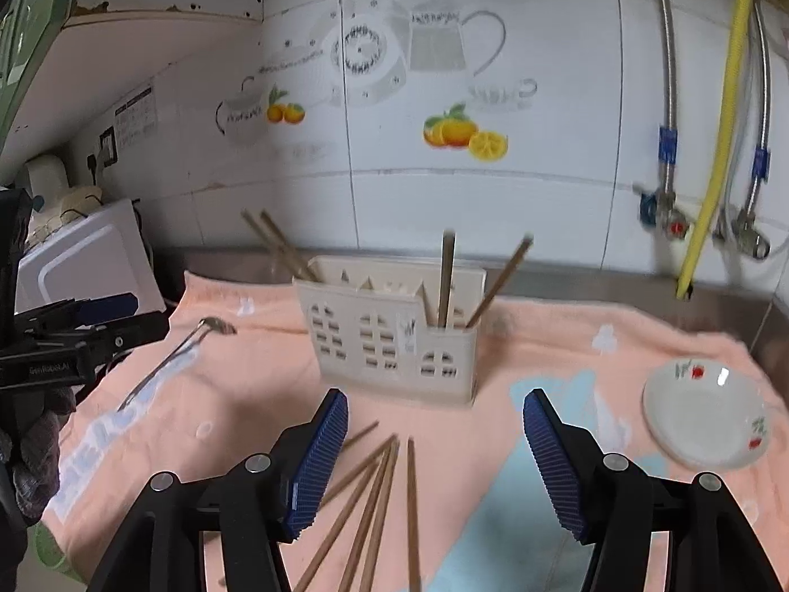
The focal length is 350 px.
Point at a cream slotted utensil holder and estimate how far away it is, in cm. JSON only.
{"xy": [369, 311], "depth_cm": 32.8}
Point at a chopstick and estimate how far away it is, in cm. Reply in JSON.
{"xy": [517, 260], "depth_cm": 23.7}
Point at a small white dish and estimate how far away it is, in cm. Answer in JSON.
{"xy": [706, 416], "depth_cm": 31.0}
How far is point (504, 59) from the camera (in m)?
0.310
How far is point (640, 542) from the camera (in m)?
0.047
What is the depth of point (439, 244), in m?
0.449
